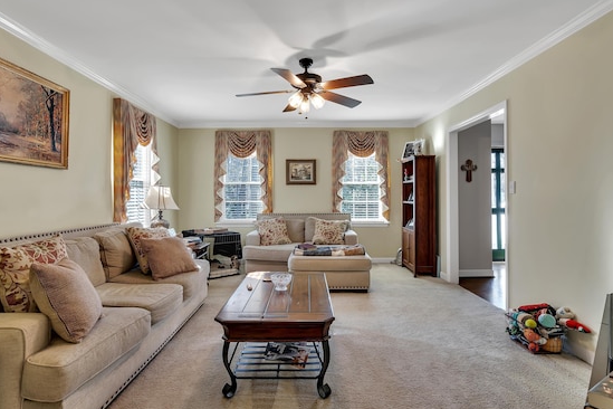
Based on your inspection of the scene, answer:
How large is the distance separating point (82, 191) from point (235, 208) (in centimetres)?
301

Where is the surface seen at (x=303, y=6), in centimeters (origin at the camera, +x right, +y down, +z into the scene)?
(-2, -137, 234)

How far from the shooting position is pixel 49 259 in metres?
2.28

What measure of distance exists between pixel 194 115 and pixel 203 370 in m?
4.34

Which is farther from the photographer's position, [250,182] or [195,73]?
[250,182]

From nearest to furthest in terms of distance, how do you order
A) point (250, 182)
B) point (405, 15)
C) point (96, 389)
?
point (96, 389) < point (405, 15) < point (250, 182)

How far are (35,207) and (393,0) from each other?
3262 mm

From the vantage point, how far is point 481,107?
4.04 meters

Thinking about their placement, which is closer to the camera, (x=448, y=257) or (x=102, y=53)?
(x=102, y=53)

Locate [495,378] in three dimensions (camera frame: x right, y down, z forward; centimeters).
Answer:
(132, 121, 244)

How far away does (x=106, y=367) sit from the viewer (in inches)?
78.6

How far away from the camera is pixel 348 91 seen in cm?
438

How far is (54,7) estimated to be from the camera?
2371mm

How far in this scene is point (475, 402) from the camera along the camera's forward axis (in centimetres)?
215

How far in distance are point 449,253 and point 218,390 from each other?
3894mm

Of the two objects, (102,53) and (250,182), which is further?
(250,182)

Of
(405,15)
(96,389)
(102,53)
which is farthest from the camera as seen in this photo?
(102,53)

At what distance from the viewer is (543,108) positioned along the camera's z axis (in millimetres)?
2976

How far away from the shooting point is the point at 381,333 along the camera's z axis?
10.5 feet

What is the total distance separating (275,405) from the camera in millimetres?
2138

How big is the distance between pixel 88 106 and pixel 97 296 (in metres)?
2.36

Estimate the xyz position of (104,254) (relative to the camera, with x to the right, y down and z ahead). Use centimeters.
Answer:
(-192, 47, 329)

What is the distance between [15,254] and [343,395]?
2199 mm
